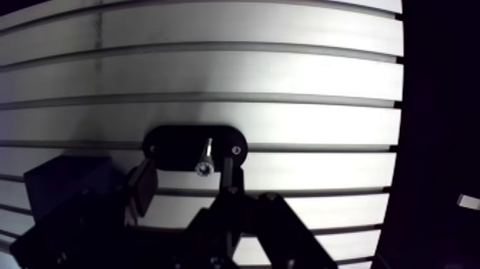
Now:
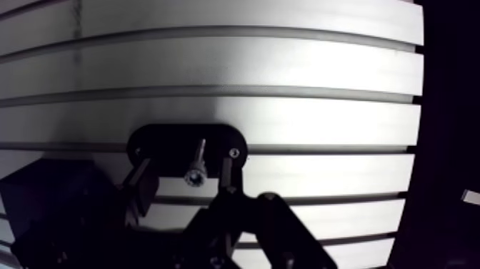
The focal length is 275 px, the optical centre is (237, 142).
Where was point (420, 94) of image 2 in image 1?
[400, 99]
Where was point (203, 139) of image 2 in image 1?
[210, 138]
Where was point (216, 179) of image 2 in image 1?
[219, 174]
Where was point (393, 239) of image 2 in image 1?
[379, 230]
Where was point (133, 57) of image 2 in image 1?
[149, 67]
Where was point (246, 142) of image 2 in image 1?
[246, 141]
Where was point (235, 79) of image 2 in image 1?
[237, 87]
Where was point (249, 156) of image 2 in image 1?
[249, 153]
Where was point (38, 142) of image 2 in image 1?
[59, 140]
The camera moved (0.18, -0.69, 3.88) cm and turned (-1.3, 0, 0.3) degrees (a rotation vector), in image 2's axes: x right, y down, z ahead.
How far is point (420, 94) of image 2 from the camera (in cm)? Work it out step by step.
In image 1: (400, 99)
Lens distortion: too large to triangulate
Estimated depth ≈ 22.0 cm
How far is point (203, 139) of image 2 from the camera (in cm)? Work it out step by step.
In image 1: (210, 138)
Lens distortion: small
Without the rotation = (210, 138) rotated by (1.3, 0, -0.3) degrees = (210, 132)
Parallax in x = 210 − 203 = 7 px, too small to triangulate
Estimated depth ≈ 22.2 cm
